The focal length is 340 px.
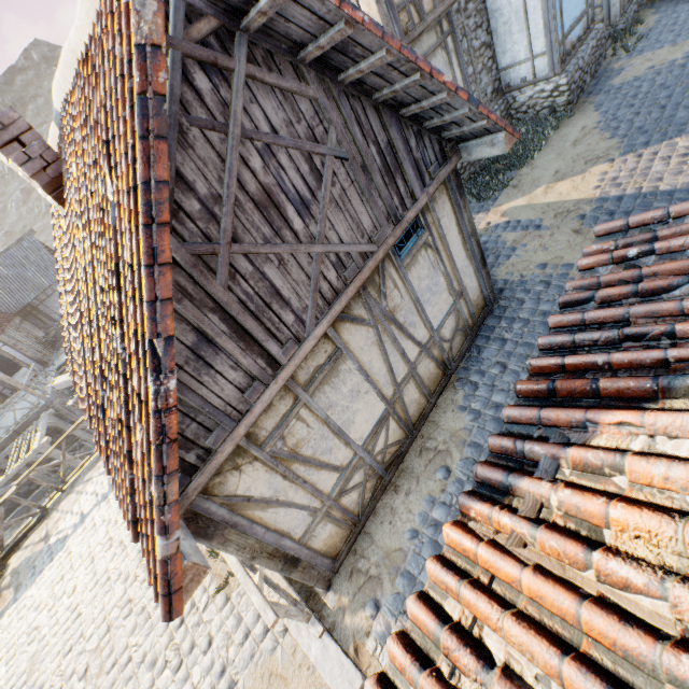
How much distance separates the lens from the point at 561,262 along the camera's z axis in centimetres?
662

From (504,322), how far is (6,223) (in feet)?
326

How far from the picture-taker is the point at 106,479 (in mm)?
9734

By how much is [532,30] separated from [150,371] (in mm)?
12874

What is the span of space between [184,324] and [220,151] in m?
1.38

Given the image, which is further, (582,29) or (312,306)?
(582,29)

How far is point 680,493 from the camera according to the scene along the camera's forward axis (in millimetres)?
1294

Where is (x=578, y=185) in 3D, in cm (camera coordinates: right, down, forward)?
(530, -360, 780)

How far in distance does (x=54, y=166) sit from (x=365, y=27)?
4773 mm

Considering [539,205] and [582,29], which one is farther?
[582,29]

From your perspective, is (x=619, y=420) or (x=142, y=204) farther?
(x=142, y=204)

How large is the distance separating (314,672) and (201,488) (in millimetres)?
3264

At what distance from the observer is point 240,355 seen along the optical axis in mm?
3068

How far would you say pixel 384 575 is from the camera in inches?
183

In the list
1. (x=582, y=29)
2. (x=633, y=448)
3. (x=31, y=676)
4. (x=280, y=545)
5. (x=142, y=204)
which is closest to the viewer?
(x=633, y=448)

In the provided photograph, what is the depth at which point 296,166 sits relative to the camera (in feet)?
10.3

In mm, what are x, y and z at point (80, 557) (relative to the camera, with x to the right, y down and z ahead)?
(-6209, 4995, 8094)

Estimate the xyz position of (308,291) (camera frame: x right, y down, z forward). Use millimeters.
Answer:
(-364, -538, 3480)

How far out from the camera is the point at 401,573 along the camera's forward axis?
15.0ft

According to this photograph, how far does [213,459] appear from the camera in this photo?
3.06 m

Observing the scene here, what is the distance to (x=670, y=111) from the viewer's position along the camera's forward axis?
7883mm

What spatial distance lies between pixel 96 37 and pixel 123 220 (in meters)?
1.43

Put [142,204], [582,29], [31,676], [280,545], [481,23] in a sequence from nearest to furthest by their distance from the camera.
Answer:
[142,204]
[280,545]
[31,676]
[481,23]
[582,29]
